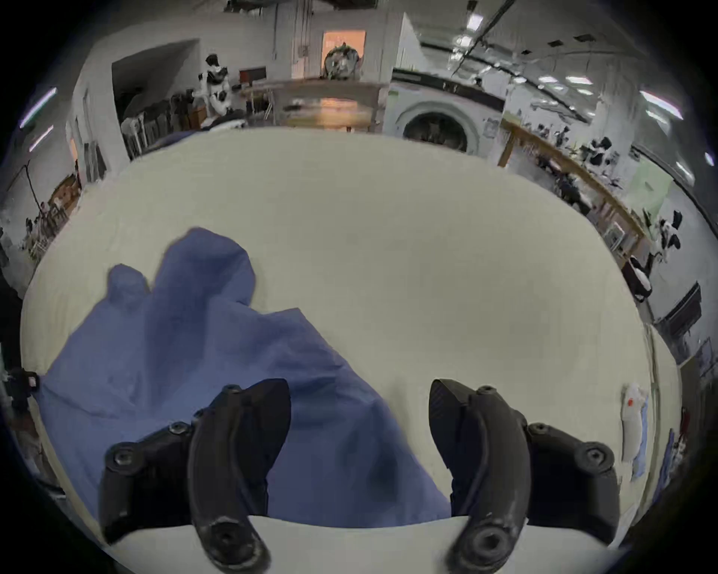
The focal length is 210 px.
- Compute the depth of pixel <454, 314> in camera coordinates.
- 18.7 centimeters
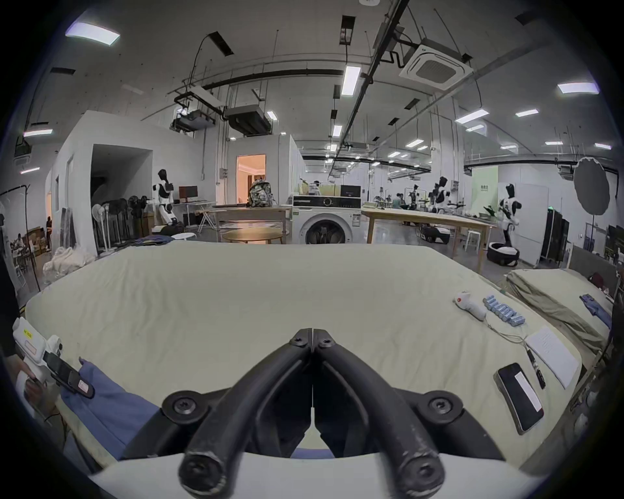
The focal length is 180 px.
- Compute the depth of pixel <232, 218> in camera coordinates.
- 170.5 centimeters
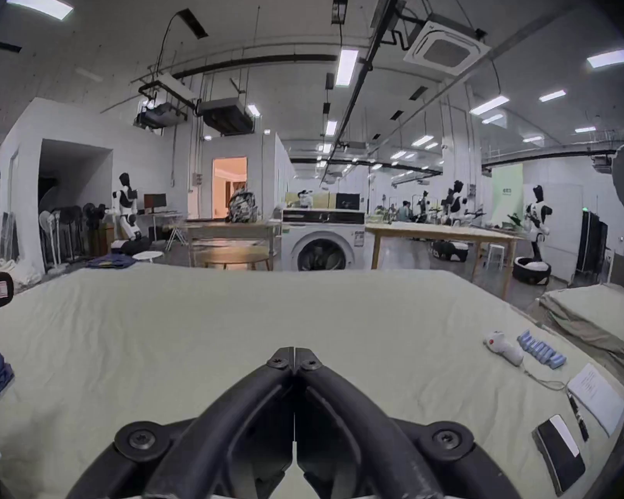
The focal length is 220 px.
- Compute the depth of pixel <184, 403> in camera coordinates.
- 26.3 centimeters
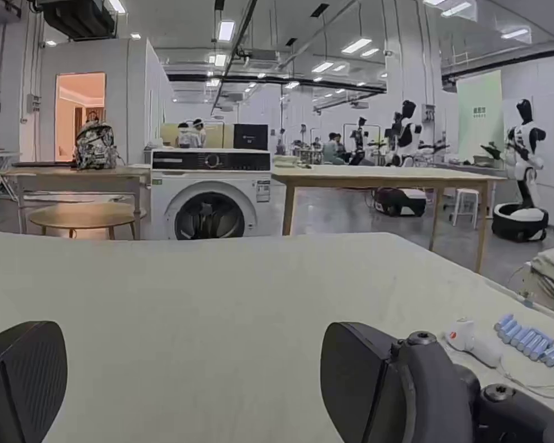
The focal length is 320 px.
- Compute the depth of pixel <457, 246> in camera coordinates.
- 306.7 centimeters
